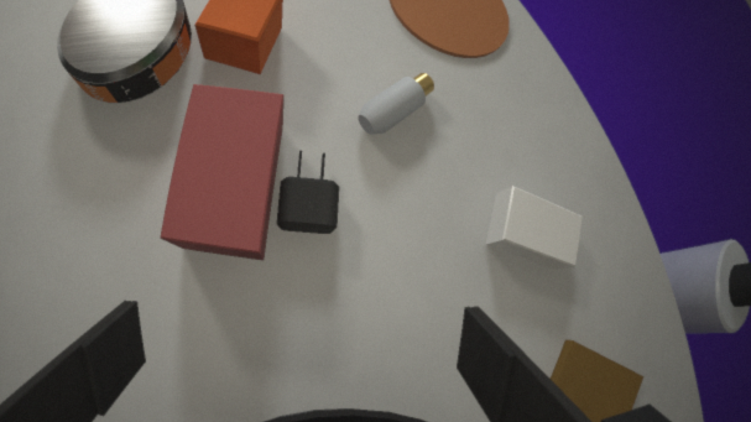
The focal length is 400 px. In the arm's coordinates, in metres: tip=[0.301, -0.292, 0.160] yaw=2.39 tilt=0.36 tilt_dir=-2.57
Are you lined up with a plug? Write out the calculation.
Plug: pixel (308, 203)
Spot straight below the gripper: (290, 320)
Error right in the picture ≈ 0.008 m
Error up in the picture ≈ 0.061 m
Picture right, in the arm's axes = (cos(yaw), sin(yaw)) = (cos(2.39), sin(2.39)) = (-0.731, 0.683)
Picture up, in the arm's axes = (-sin(yaw), cos(yaw)) = (-0.683, -0.731)
Move = error right × picture right + error up × picture up = 0.008 × (-0.731, 0.683) + 0.061 × (-0.683, -0.731) = (-0.048, -0.039) m
Target = tip + move = (0.301, -0.292) + (-0.048, -0.039) = (0.253, -0.331) m
Distance to move = √((-0.048)² + (-0.039)²) = 0.062 m
Lined up (within 0.02 m)? 0.062 ≥ 0.02, so no
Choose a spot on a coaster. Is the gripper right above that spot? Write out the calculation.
Coaster: pixel (448, 6)
Spot straight below the gripper: (290, 320)
Error right in the picture ≈ 0.110 m
Error up in the picture ≈ 0.216 m
Picture right, in the arm's axes = (cos(yaw), sin(yaw)) = (cos(2.39), sin(2.39)) = (-0.731, 0.683)
Picture up, in the arm's axes = (-sin(yaw), cos(yaw)) = (-0.683, -0.731)
Move = error right × picture right + error up × picture up = 0.110 × (-0.731, 0.683) + 0.216 × (-0.683, -0.731) = (-0.228, -0.083) m
Target = tip + move = (0.301, -0.292) + (-0.228, -0.083) = (0.073, -0.375) m
Distance to move = √((-0.228)² + (-0.083)²) = 0.243 m
Lined up (within 0.02 m)? 0.243 ≥ 0.02, so no
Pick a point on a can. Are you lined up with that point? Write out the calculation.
Can: pixel (125, 37)
Spot straight below the gripper: (290, 320)
Error right in the picture ≈ -0.101 m
Error up in the picture ≈ 0.151 m
Picture right, in the arm's axes = (cos(yaw), sin(yaw)) = (cos(2.39), sin(2.39)) = (-0.731, 0.683)
Picture up, in the arm's axes = (-sin(yaw), cos(yaw)) = (-0.683, -0.731)
Move = error right × picture right + error up × picture up = -0.101 × (-0.731, 0.683) + 0.151 × (-0.683, -0.731) = (-0.029, -0.179) m
Target = tip + move = (0.301, -0.292) + (-0.029, -0.179) = (0.272, -0.471) m
Distance to move = √((-0.029)² + (-0.179)²) = 0.181 m
Lined up (within 0.02 m)? 0.181 ≥ 0.02, so no
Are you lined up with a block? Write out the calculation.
Block: pixel (225, 172)
Spot straight below the gripper: (290, 320)
Error right in the picture ≈ -0.032 m
Error up in the picture ≈ 0.068 m
Picture right, in the arm's axes = (cos(yaw), sin(yaw)) = (cos(2.39), sin(2.39)) = (-0.731, 0.683)
Picture up, in the arm's axes = (-sin(yaw), cos(yaw)) = (-0.683, -0.731)
Move = error right × picture right + error up × picture up = -0.032 × (-0.731, 0.683) + 0.068 × (-0.683, -0.731) = (-0.023, -0.072) m
Target = tip + move = (0.301, -0.292) + (-0.023, -0.072) = (0.278, -0.364) m
Distance to move = √((-0.023)² + (-0.072)²) = 0.076 m
Lined up (within 0.02 m)? 0.076 ≥ 0.02, so no
